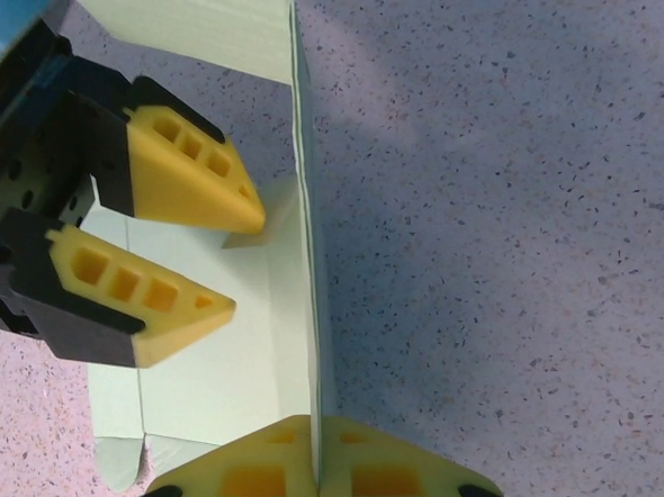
distance from fingertips to the paper box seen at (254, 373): 16.9 cm
